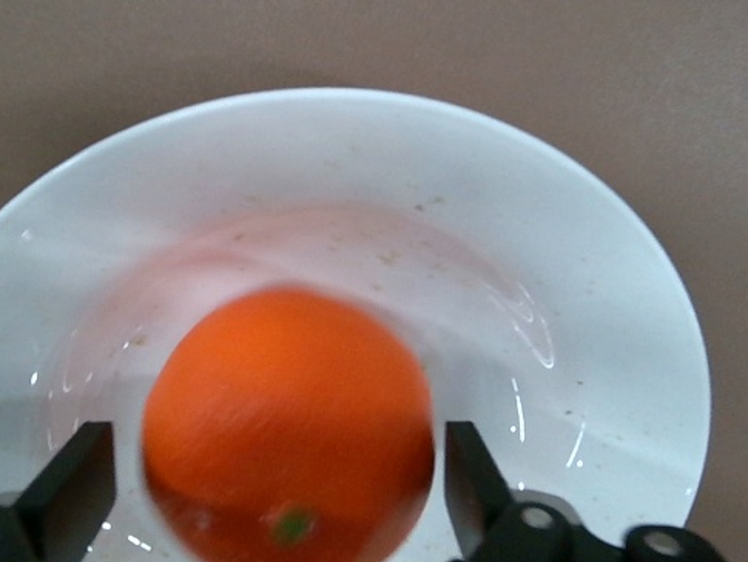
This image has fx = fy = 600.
How far apart are the jaw tips and the orange, in inches? about 1.6 inches
